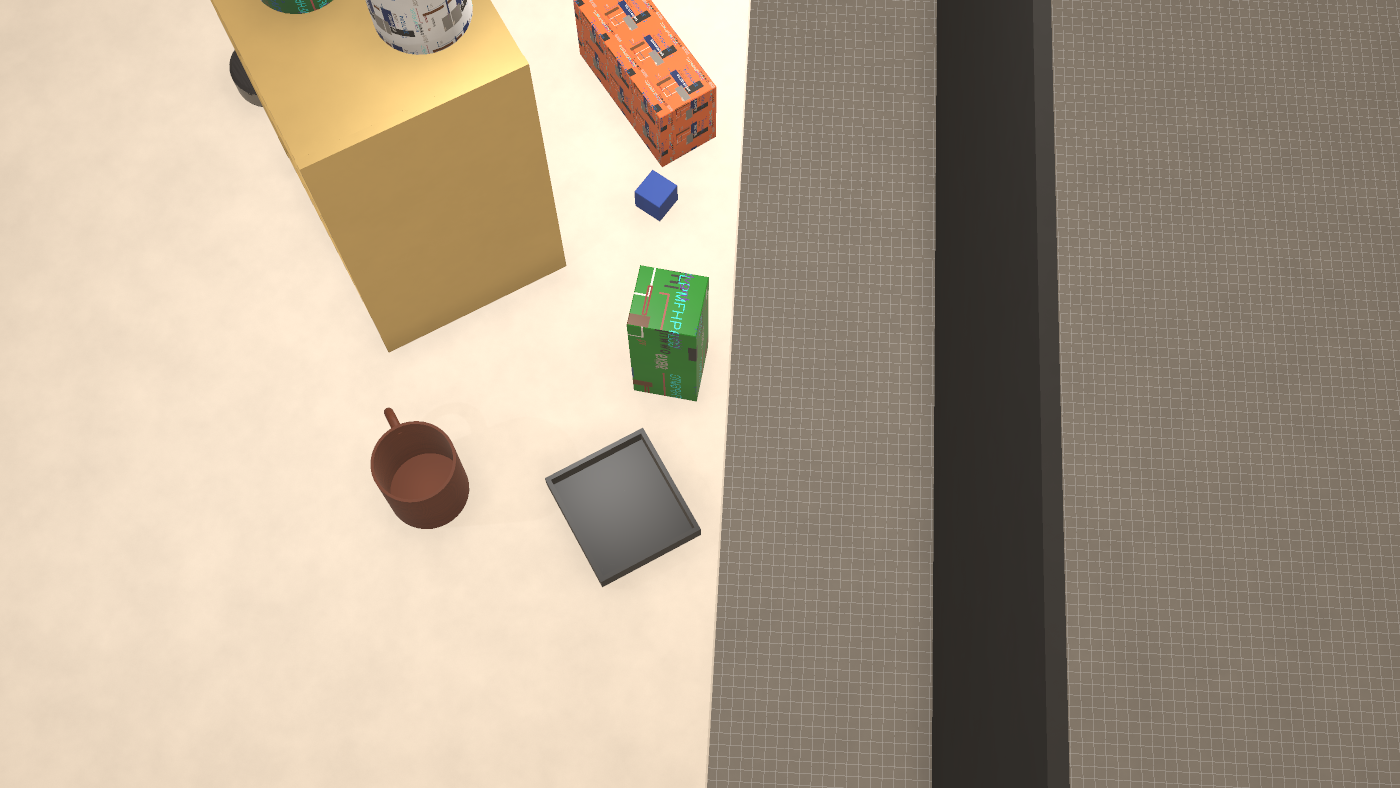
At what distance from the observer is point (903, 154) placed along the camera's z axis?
2557mm

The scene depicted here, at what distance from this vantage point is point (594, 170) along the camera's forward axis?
70.97 inches

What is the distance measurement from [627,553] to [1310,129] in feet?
5.042

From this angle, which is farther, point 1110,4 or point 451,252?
point 1110,4

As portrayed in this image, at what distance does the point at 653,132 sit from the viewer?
175.5cm

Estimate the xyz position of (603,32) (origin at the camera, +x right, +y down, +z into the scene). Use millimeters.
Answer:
(-106, -397, 1741)

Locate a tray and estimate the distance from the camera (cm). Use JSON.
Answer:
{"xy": [623, 507], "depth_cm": 165.8}

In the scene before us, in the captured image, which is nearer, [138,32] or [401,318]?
[401,318]

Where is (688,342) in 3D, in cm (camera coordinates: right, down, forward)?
(-1.1, -5.0, 155.2)

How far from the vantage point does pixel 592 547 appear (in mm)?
1642

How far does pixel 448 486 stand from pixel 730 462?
2.783 ft

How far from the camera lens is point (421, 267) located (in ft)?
5.235

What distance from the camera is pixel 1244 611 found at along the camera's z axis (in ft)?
7.514

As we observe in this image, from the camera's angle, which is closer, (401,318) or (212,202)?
(401,318)

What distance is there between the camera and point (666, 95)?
171.3cm

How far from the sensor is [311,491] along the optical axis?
65.65 inches

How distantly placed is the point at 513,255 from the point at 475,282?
5.1 cm

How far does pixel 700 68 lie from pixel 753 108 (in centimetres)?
87.5

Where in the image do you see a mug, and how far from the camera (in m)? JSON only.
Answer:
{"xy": [419, 473], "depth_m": 1.670}
